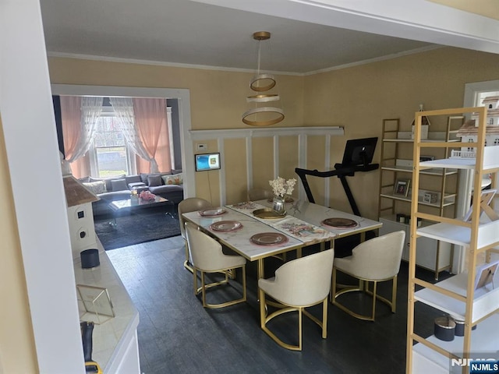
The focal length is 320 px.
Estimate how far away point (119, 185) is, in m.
7.484
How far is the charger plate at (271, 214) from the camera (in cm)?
369.9
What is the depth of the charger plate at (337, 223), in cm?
331.6
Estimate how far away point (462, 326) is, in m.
1.819
